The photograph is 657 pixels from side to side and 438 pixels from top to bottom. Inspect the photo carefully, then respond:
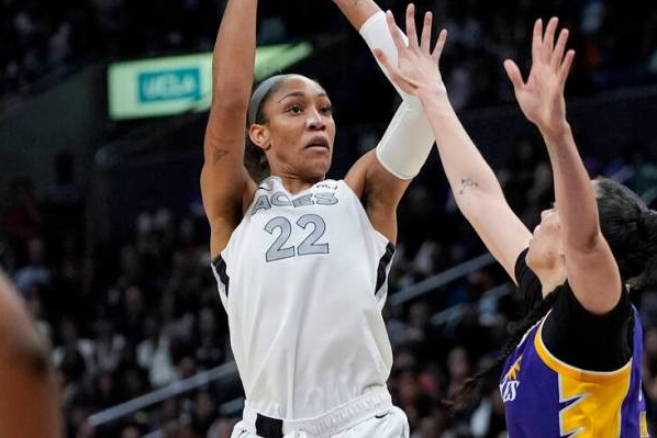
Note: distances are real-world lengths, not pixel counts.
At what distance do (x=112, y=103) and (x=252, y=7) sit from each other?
16298mm

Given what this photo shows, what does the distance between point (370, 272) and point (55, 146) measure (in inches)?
668

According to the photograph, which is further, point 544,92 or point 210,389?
point 210,389

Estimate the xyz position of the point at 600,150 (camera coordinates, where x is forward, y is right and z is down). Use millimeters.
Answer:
(16974, 2849, -713)

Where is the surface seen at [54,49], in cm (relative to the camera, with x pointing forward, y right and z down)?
(2294, -385, -238)

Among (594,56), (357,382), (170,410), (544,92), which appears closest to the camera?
(544,92)

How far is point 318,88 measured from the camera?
19.1ft

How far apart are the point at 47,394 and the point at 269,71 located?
17816mm

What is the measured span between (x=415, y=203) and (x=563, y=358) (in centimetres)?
1151

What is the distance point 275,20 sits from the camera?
21207mm

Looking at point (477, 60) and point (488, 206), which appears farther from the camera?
point (477, 60)

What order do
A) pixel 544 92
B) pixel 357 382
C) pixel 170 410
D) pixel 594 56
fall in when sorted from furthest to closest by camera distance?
pixel 594 56, pixel 170 410, pixel 357 382, pixel 544 92

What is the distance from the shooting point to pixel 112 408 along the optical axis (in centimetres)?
1571

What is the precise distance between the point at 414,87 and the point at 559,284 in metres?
0.98

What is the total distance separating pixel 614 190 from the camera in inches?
193

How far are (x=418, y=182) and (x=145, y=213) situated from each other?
13.5 ft

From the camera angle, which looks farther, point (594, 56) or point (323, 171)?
point (594, 56)

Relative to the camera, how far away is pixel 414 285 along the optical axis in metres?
15.3

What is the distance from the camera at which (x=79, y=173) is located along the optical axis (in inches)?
838

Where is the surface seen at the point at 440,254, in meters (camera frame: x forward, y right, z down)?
(15.59, 1.07, 0.34)

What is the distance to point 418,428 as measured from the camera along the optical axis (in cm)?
1225

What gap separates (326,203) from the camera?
5.56 metres

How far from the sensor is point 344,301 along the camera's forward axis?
17.6ft
